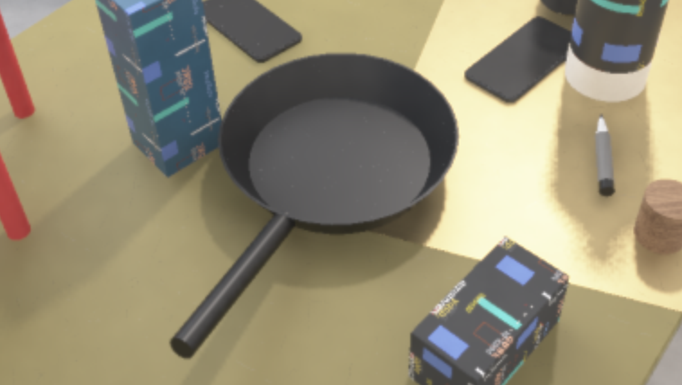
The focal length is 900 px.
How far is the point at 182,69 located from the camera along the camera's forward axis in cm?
84.5

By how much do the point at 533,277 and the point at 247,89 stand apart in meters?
0.366

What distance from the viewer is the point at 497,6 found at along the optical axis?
43.12 inches

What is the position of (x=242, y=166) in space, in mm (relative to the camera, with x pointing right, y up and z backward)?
(-100, 27, -908)

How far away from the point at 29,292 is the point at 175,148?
0.194 m

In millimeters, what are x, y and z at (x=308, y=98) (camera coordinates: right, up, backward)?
(-36, 104, -984)

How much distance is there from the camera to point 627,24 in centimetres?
89.9

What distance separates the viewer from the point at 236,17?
1083 millimetres

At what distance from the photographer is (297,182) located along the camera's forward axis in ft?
2.978

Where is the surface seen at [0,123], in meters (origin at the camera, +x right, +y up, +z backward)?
(-0.376, 0.076, -0.982)

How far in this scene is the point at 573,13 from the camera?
1.069 metres

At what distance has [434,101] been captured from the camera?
36.80 inches

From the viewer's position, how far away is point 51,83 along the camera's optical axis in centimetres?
102.3

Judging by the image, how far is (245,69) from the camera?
1.031 meters
